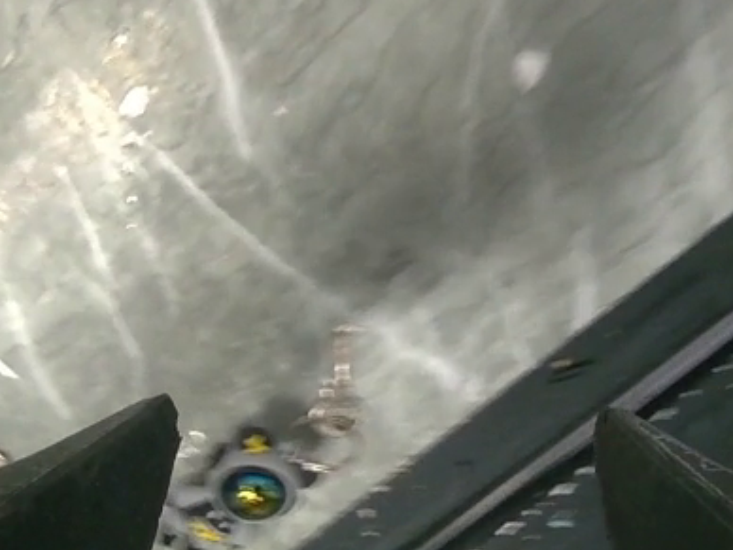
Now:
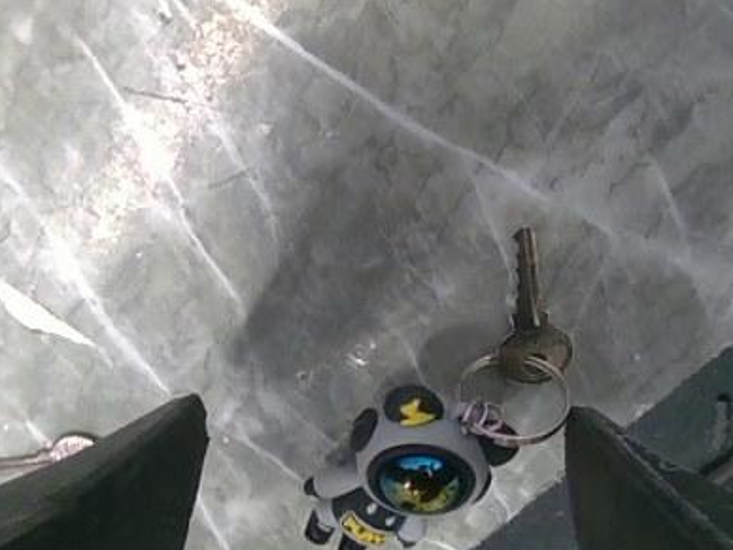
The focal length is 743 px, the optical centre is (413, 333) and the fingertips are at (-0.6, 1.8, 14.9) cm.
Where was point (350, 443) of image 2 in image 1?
[201, 468]
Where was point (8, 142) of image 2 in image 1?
out of view
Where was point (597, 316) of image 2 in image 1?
[381, 393]
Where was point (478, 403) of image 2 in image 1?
[298, 442]
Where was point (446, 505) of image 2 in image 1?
[267, 511]
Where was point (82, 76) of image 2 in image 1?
[60, 197]
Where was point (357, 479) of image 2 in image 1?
[204, 492]
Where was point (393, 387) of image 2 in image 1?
[240, 428]
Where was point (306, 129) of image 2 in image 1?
[207, 252]
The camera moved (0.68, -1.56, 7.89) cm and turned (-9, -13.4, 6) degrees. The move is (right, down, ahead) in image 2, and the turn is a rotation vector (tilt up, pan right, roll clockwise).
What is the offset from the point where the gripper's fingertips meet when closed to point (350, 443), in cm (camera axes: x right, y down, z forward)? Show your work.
Same point in image 1: (201, 468)
Lens distortion: small
Corrected for the turn = (201, 468) rotated by (9, 13.4, -6) degrees = (391, 358)
Shift in y = 358 - 443 = -85 px
Pixels from centre = 358 - 333 = 25 px
Depth = (focal length * move down - pixels from centre * move ahead) / shift = (743 * (-1.56) - 25 * 7.89) / (-85) = (-1159.08 - 197.25) / (-85) = -1356.33 / (-85) = 16.0 cm
Right of the camera = (x - centre x) * depth / focal length = (350 - 413) * 16.0 / 743 = -1.4 cm
Down from the camera = (y - centre y) * depth / focal length = (443 - 333) * 16.0 / 743 = 2.4 cm
Offset = (right, down, depth) - fingertips = (-1.4, 2.4, 16.0) - (-0.6, 1.8, 14.9) = (-0.8, 0.6, 1.1) cm
Between the fingers? maybe
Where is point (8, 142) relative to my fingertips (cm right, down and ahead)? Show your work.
Same point in image 1: out of view, so can't triangulate
Depth ≈ 14.1 cm
Right of the camera = (x - centre x) * depth / focal length = (8 - 413) * 14.1 / 743 = -7.7 cm
Down from the camera = (y - centre y) * depth / focal length = (142 - 333) * 14.1 / 743 = -3.6 cm
Offset = (right, down, depth) - fingertips = (-7.7, -3.6, 14.1) - (-0.6, 1.8, 14.9) = (-7.1, -5.4, -0.8) cm
Between the fingers? no
